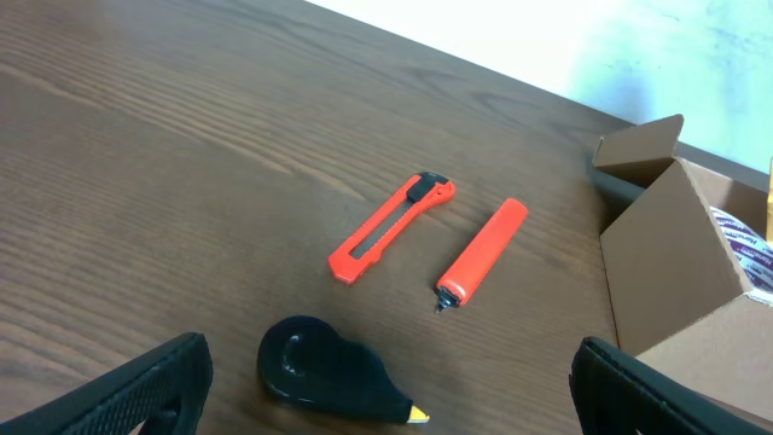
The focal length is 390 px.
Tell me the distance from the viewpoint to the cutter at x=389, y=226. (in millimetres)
The camera is 294 millimetres from the cutter at x=389, y=226.

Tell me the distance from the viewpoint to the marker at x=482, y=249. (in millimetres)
The camera is 270 millimetres from the marker at x=482, y=249.

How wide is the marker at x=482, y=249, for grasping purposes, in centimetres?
The marker at x=482, y=249: about 2.2 centimetres.

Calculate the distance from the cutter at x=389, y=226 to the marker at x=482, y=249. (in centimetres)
roughly 7.0 centimetres

